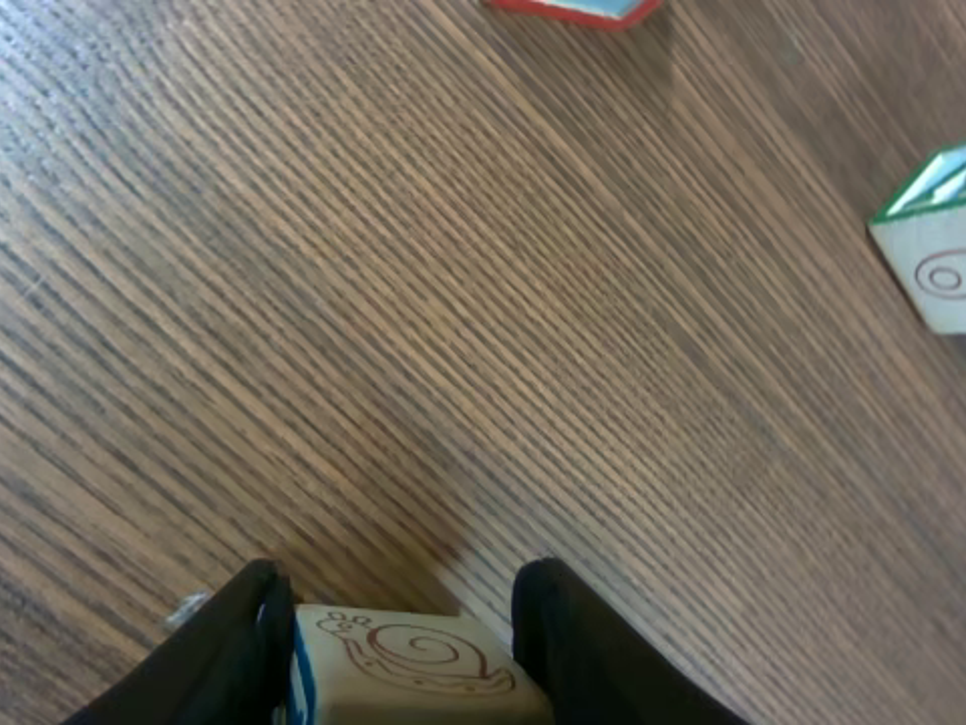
If this image loads line by line from the top down, which of the cube at [962, 230] or the red drawing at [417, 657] appears on screen first? -> the cube
For an arm entering from the left edge of the camera's view, which of the cube at [962, 230] or the red drawing is first in line? -> the red drawing
In which direction, leftward or rightward from the camera, would a sideways sweep of the red drawing bring it into contact with the cube at [962, 230]? -> rightward
If a waterline drawn on the image rose steadily from its bottom edge, which of the red drawing or the cube at [962, 230] would it reach last? -> the cube
